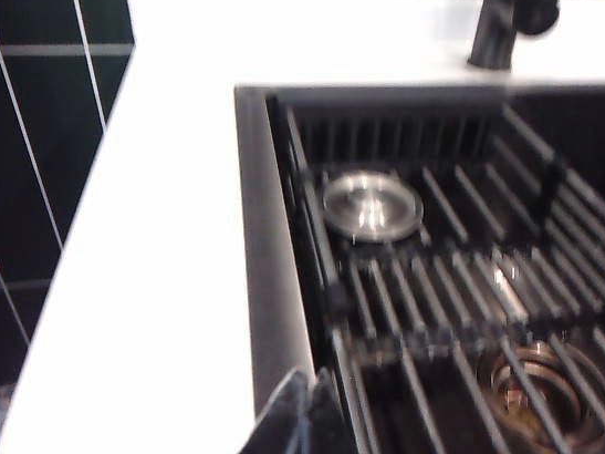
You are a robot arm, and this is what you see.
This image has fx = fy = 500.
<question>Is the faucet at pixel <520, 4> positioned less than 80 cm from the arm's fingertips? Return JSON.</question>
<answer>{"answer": true}</answer>
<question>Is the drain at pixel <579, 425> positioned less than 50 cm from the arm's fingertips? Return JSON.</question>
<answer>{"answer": true}</answer>
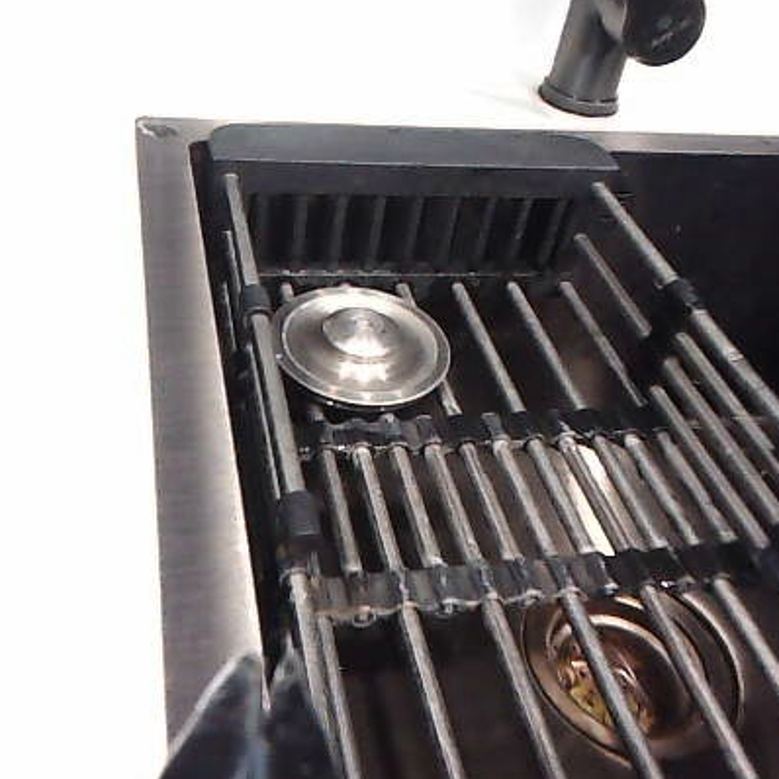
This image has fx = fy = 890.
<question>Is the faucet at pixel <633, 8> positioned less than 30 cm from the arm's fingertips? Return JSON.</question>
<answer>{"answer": false}</answer>
